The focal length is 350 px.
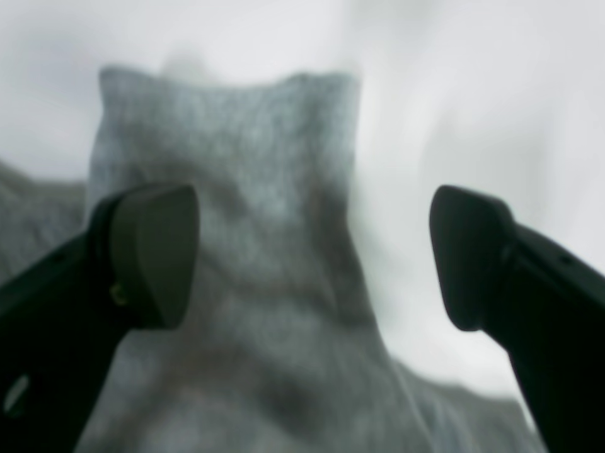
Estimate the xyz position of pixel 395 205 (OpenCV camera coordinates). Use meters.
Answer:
(0.044, -0.010, 0.162)

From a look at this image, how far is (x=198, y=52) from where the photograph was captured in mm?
162

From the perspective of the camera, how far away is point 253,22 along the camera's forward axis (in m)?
0.162

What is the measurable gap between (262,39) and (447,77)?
0.295ft

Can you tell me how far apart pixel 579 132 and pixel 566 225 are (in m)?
0.046

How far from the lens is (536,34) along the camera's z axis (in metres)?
0.164

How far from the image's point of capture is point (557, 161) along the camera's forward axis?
0.162m

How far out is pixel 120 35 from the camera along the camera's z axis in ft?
0.528

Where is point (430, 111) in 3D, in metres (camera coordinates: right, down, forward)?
(0.061, -0.055, 0.163)

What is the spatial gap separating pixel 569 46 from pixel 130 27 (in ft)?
0.688

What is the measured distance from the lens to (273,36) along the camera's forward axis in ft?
0.531

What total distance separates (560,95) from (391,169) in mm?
91

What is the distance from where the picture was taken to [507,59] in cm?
16.4

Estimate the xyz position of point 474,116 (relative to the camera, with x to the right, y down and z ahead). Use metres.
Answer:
(0.083, -0.053, 0.163)

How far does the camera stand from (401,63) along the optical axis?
16.3cm

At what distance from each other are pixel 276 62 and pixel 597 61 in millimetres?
157

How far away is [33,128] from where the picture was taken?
0.161m
